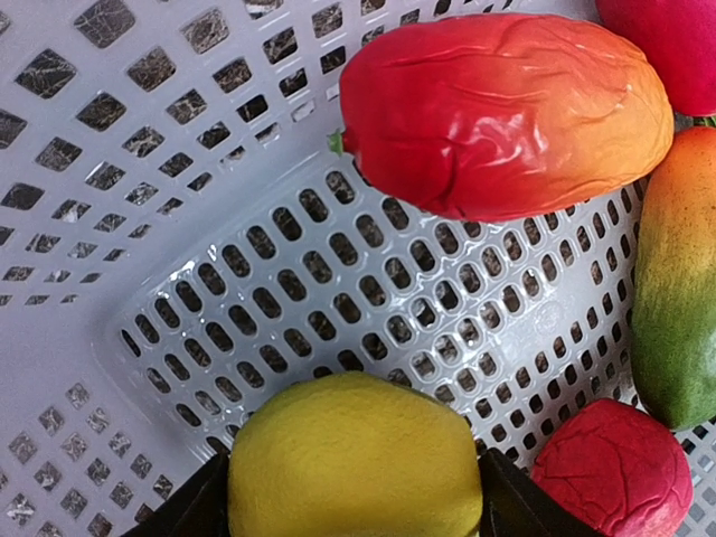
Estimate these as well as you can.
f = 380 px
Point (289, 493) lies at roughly 6.9 cm from the camera.
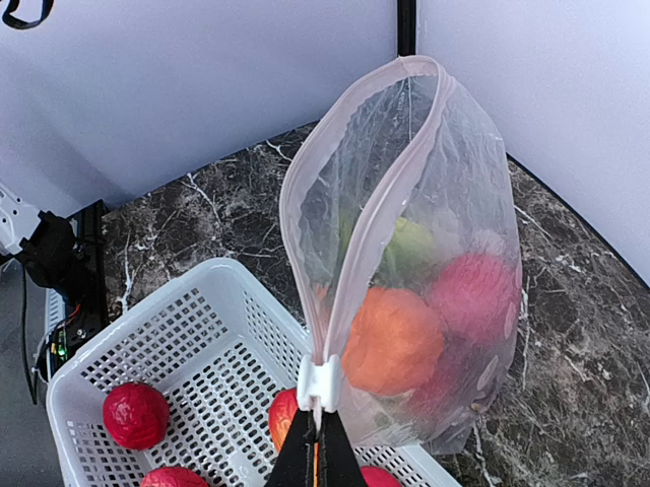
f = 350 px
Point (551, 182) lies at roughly 50.4 cm from the camera.
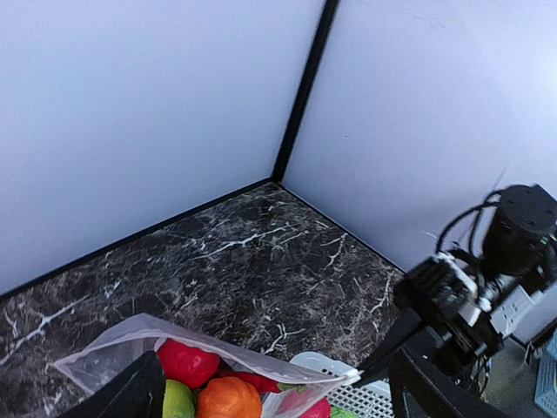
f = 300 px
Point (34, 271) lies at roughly 46.5 cm from the camera.
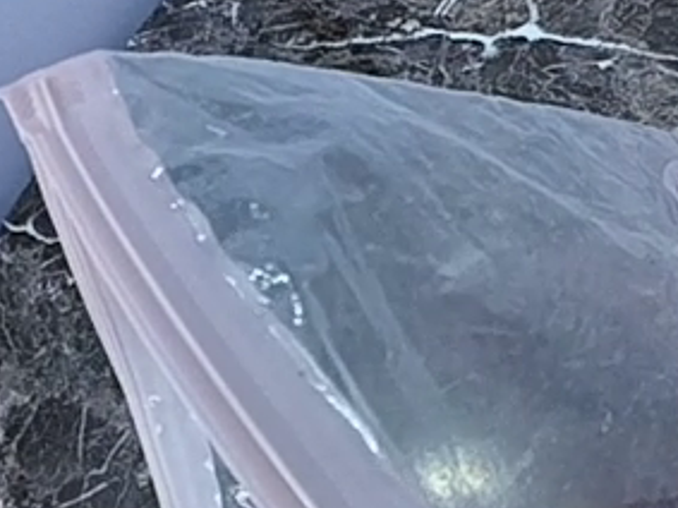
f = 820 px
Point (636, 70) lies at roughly 42.7 cm from the camera.
